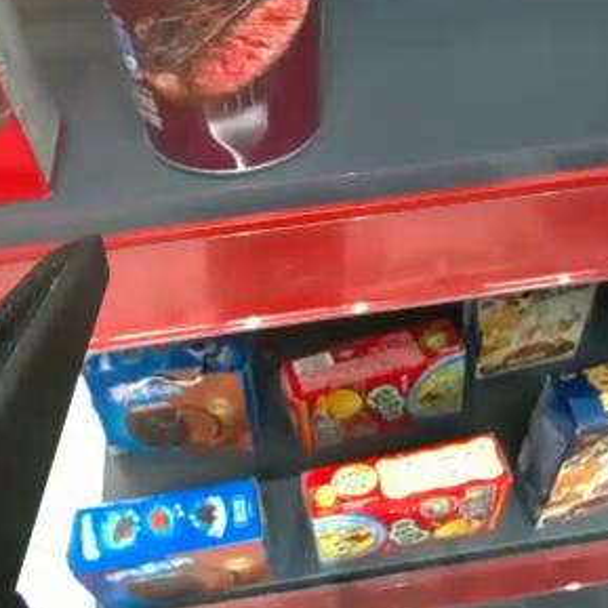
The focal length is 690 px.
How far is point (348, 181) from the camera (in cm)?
21.0
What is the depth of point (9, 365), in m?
0.09
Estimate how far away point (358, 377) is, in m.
0.50
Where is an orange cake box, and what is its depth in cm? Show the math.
Location: (396, 499)
Opposite edges: (310, 519), (510, 478)
Span in pixels = sqrt((510 - 310)^2 + (519 - 478)^2) = 204 px
True span: about 13.3 cm
Depth = focal length * true span / span in pixels = 690 * 13.3 / 204 = 45.0 cm
